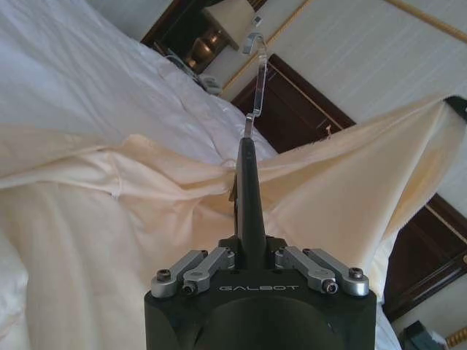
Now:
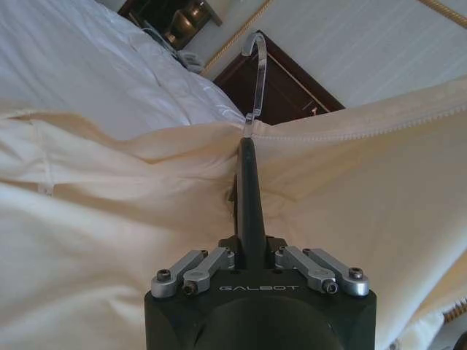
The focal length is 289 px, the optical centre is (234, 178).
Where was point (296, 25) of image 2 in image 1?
[309, 48]
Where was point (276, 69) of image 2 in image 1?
[292, 90]
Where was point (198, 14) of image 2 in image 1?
[216, 40]
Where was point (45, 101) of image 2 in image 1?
[107, 133]
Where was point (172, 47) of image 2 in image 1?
[193, 71]
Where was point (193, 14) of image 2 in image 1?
[212, 40]
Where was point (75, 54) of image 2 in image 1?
[122, 90]
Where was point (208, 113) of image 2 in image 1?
[229, 134]
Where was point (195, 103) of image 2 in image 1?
[217, 126]
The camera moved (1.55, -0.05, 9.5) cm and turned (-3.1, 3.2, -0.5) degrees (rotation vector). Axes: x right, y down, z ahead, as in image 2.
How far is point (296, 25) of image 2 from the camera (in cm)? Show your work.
Match in image 1: (309, 48)
Lens distortion: small
Corrected for the turn = (309, 48) rotated by (3.1, -3.2, 0.5) degrees = (295, 31)
Parallax in y = 31 - 25 = 6 px, too small to triangulate
Depth ~ 215.6 cm
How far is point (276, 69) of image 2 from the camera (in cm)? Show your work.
Match in image 1: (292, 90)
Lens distortion: small
Corrected for the turn = (292, 90) rotated by (3.1, -3.2, 0.5) degrees = (277, 74)
Parallax in y = 74 - 69 = 5 px, too small to triangulate
Depth ~ 210.4 cm
